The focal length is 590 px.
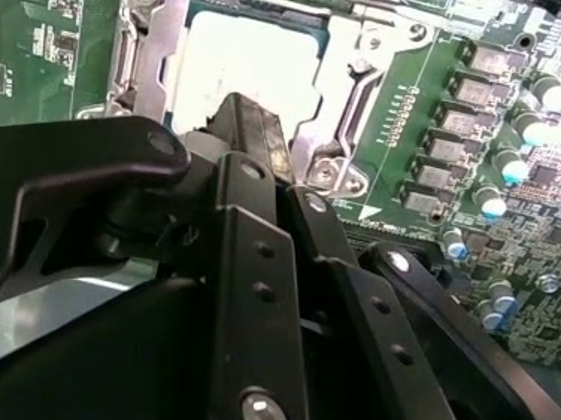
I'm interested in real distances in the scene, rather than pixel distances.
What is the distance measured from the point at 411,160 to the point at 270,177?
0.096 m

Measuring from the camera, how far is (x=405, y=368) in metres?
0.084

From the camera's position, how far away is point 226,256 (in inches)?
3.39

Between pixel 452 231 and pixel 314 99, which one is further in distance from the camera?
pixel 452 231

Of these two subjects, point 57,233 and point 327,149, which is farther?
point 327,149

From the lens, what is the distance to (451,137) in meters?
0.196

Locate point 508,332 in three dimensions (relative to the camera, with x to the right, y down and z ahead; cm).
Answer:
(8.9, 4.8, 25.1)

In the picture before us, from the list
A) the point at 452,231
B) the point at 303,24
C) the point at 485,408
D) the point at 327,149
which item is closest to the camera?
the point at 485,408

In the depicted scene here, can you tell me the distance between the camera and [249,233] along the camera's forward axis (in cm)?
9.5

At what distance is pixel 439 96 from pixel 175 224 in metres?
0.115

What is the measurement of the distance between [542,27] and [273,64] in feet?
0.260

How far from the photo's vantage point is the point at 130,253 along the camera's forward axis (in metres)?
0.107

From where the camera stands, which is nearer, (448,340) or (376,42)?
(448,340)

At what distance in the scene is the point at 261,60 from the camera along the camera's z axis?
177 millimetres

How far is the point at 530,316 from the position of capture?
24.5cm

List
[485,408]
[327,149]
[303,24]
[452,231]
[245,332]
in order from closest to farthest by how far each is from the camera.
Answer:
[245,332] < [485,408] < [303,24] < [327,149] < [452,231]

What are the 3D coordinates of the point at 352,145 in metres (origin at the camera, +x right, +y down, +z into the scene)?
(0.023, -0.021, 0.197)

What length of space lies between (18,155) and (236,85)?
0.104 metres

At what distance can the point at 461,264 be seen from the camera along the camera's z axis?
9.06 inches

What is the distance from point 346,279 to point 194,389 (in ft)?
0.126

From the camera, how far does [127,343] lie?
0.073m

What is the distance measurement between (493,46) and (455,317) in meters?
0.100

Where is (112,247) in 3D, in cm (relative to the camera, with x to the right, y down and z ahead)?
(-3.0, 0.7, 10.5)
